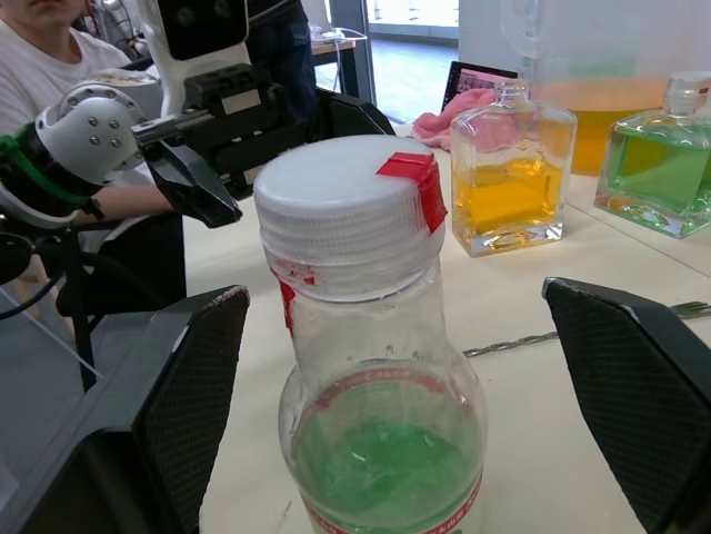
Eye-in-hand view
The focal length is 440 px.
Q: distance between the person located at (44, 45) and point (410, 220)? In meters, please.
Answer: About 1.111 meters.
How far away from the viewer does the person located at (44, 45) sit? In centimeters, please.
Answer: Its depth is about 87.7 centimeters.
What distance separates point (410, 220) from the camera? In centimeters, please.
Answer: Estimated at 7.7 centimeters.
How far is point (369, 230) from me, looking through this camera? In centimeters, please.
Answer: About 7.5 centimeters from the camera.
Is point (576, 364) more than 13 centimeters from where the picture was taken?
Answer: no
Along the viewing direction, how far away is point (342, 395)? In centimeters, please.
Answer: I'd say 11.4 centimeters.
